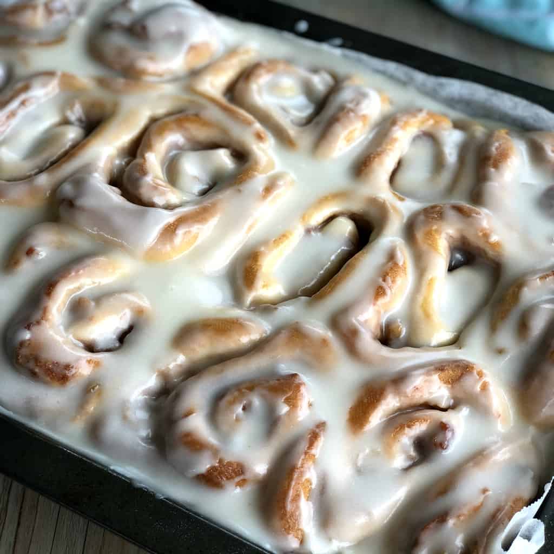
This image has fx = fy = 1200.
the cinnamon scroll at (180, 186) aperture needed - 10 centimeters.
camera-to-cinnamon scroll at (180, 186) distance - 53 centimeters.
